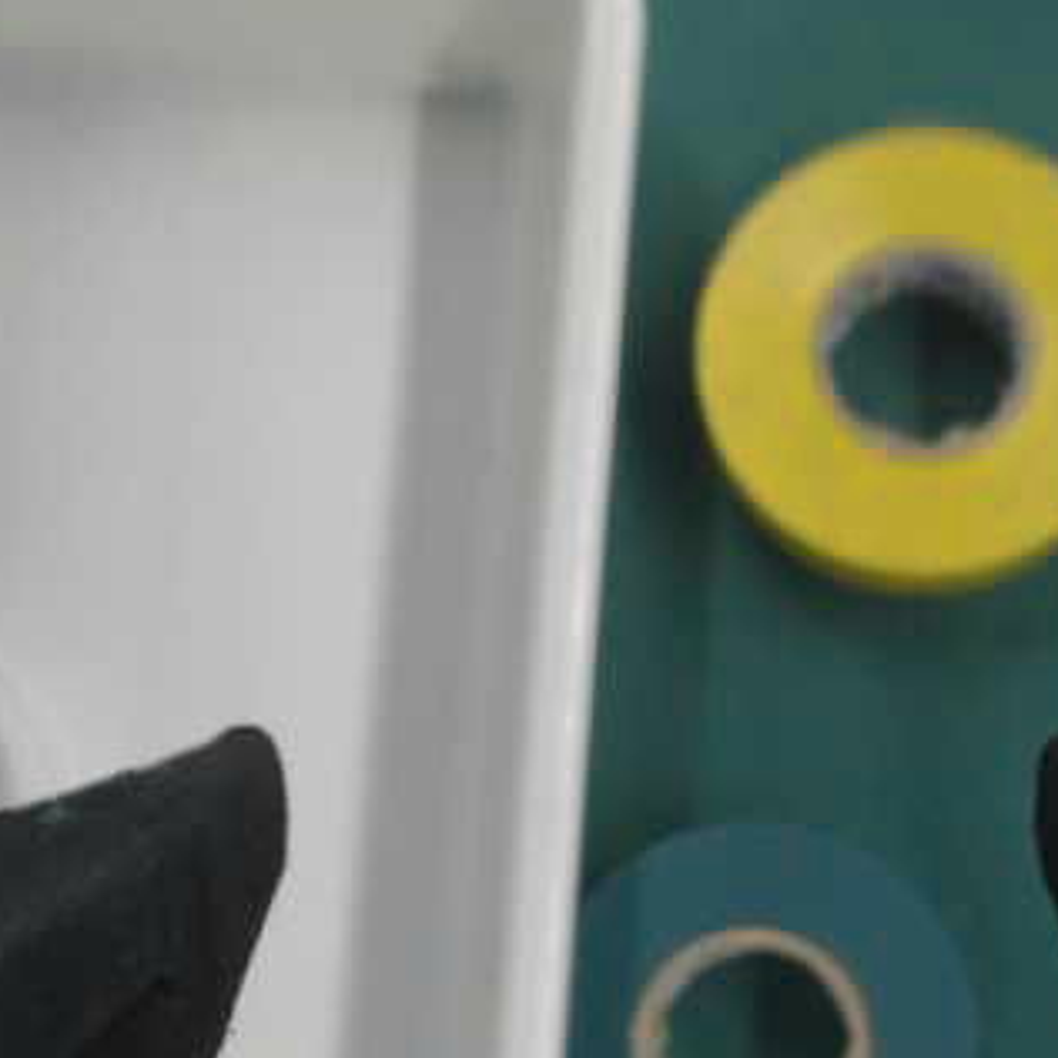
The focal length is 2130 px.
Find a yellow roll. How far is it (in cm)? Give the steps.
Position in the image: (975, 215)
Edges: (927, 132), (927, 590)
Size in pixels = 590 − 132 = 458 px
Real size ≈ 7.9 cm
Distance = focal length × real size ÷ size in pixels = 2130 × 7.9 ÷ 458 = 36.7 cm
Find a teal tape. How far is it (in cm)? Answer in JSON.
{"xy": [801, 885], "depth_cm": 34.2}
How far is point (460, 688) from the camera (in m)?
0.37
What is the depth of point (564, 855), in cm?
32.2
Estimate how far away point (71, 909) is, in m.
0.12
